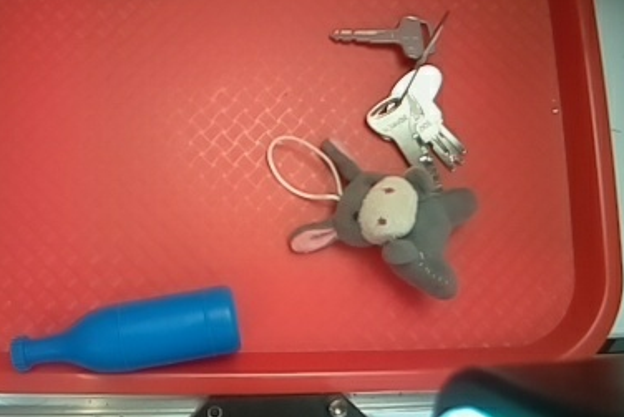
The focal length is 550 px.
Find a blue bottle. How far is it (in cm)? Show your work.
Location: (133, 329)
Edges: (12, 357), (238, 319)
Size in the image = sqrt((238 - 12)**2 + (357 - 319)**2) = 229 px
True size ~ 11.0 cm
Distance from the camera = focal length * true size / size in the image = 550 * 11.0 / 229 = 26.4 cm
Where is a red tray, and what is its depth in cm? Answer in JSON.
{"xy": [108, 188], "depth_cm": 28.1}
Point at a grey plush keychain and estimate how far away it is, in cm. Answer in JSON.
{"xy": [394, 215], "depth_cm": 25.8}
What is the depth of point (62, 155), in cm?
28.2
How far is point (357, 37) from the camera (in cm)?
28.8
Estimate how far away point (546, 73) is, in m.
0.292
